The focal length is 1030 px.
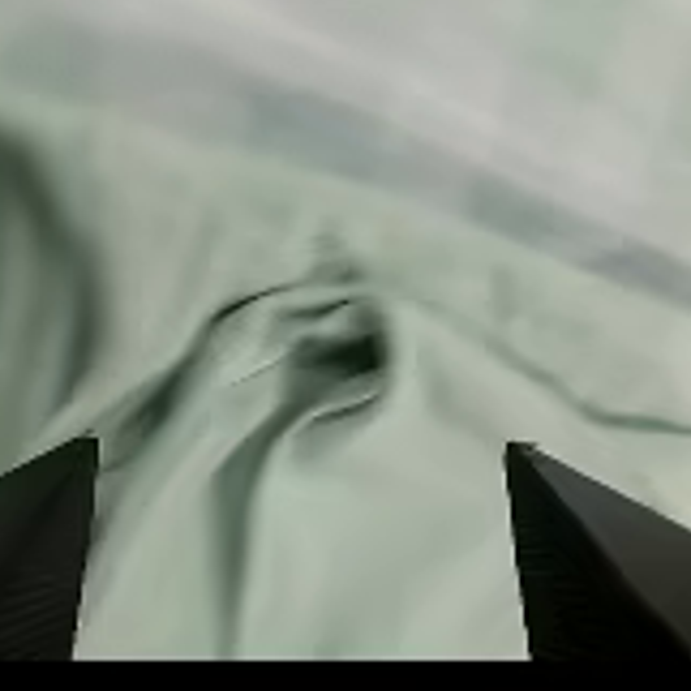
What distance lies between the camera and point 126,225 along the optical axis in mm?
232

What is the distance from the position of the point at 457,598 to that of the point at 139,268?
0.180 m

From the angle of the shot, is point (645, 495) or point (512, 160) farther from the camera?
point (645, 495)

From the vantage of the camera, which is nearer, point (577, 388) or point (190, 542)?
point (190, 542)

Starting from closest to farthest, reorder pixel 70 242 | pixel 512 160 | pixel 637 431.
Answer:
pixel 70 242
pixel 512 160
pixel 637 431

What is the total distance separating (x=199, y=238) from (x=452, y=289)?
0.092 metres

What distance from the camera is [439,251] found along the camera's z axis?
0.981 feet

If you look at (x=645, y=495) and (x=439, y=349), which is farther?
(x=645, y=495)

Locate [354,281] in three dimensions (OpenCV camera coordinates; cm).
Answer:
(0.2, -1.8, 28.4)

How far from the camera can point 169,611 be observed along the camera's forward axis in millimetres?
279

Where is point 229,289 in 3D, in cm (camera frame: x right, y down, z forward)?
(-2.9, -1.4, 25.8)

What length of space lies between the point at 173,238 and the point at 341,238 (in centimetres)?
5.2

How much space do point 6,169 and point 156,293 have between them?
0.049 m

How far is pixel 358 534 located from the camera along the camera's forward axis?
0.315 metres

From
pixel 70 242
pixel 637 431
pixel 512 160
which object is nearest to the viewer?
pixel 70 242

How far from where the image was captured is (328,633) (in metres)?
0.321

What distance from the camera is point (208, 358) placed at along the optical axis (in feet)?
0.854

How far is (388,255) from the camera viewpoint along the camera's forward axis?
11.34 inches

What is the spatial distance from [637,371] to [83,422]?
0.220m

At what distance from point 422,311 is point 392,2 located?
0.089 m

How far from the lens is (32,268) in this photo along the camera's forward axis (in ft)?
0.728

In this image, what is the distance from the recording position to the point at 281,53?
0.242m

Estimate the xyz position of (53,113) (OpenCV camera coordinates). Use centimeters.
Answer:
(-6.1, -4.8, 21.2)
